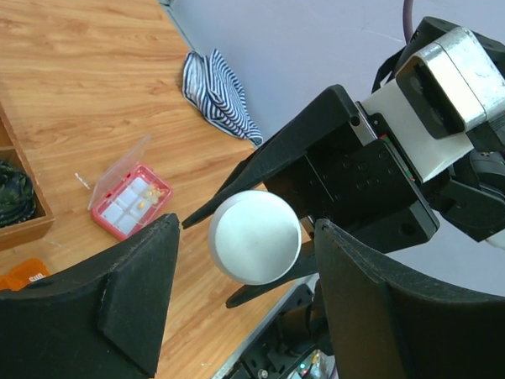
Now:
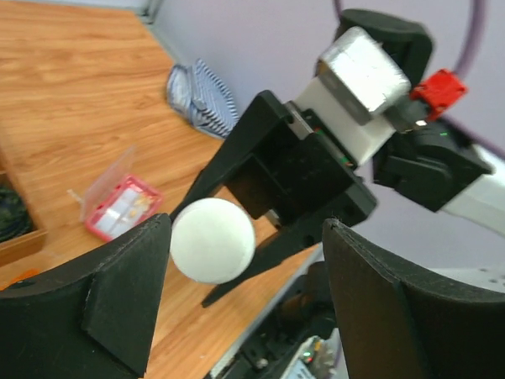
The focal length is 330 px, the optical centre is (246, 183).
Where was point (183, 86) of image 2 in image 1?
[199, 75]
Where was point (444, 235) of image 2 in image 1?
[444, 257]
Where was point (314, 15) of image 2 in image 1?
[342, 20]
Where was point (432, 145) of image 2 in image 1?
[495, 175]
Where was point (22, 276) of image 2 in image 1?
[24, 266]
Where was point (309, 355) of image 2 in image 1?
[304, 367]
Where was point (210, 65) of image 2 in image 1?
[225, 56]
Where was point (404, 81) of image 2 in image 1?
moved
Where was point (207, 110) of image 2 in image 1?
[223, 104]
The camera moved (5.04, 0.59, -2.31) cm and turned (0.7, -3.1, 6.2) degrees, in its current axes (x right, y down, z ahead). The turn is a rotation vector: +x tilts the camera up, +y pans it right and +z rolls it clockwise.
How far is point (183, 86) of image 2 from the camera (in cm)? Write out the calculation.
Match in image 1: (199, 75)
Lens distortion: small
With the camera's turn undone = (199, 75) rotated by (-0.7, 3.1, -6.2) degrees = (206, 85)
Parallax in x = 206 − 183 = 23 px
Pixels from centre = 206 − 246 = -40 px
Depth = (focal length × move right − pixels from centre × move ahead) / parallax = (330 × 5.04 − (-40) × (-2.31)) / 23 = (1663.2 − 92.4) / 23 = 1570.8 / 23 = 68.3 cm
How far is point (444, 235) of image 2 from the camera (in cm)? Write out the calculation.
Match in image 1: (444, 257)
Lens distortion: small
With the camera's turn undone = (444, 257) rotated by (-0.7, 3.1, -6.2) degrees = (477, 240)
Parallax in x = 477 − 444 = 33 px
Pixels from centre = 477 − 246 = 231 px
Depth = (focal length × move right − pixels from centre × move ahead) / parallax = (330 × 5.04 − 231 × (-2.31)) / 33 = (1663.2 − (-533.61)) / 33 = 2196.81 / 33 = 66.6 cm
